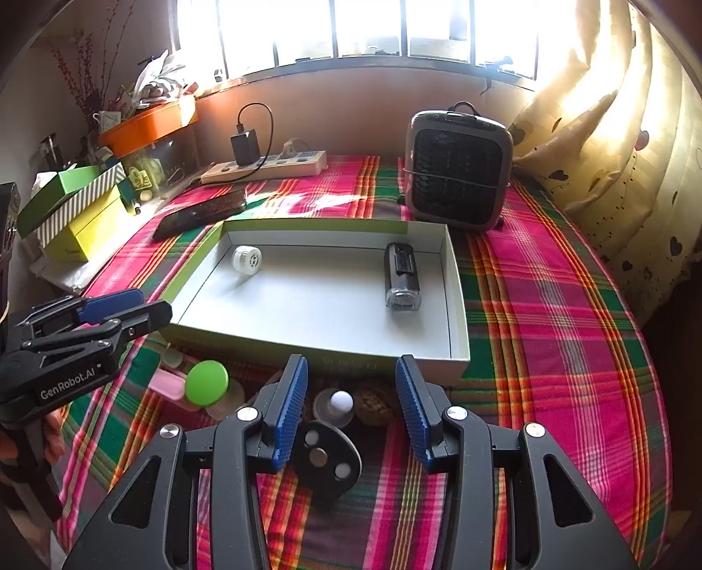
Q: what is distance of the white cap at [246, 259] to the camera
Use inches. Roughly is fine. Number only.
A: 9
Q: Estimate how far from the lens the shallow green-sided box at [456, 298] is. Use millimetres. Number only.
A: 186
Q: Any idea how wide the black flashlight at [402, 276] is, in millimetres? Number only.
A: 25
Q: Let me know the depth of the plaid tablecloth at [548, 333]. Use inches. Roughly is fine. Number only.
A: 7
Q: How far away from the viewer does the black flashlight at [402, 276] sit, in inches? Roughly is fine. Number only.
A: 8
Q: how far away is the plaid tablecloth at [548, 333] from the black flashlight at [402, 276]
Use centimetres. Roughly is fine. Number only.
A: 14
